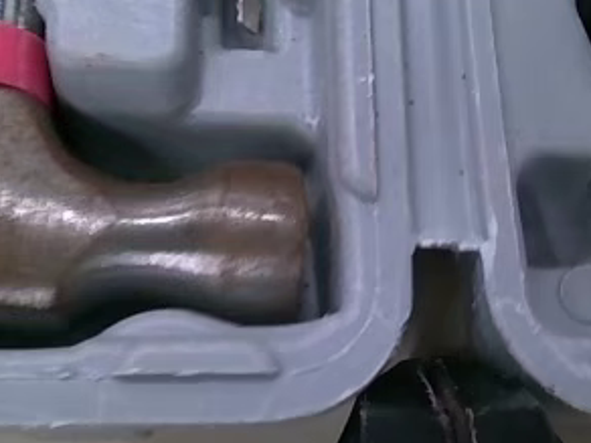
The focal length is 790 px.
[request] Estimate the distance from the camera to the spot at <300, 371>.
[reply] 3.0 in
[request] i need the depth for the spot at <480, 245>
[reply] 3.2 in
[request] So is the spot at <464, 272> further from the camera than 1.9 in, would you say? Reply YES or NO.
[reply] YES
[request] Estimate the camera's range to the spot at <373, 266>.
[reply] 3.1 in
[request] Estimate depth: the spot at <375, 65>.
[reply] 3.5 in
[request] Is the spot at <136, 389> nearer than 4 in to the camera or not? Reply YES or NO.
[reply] YES
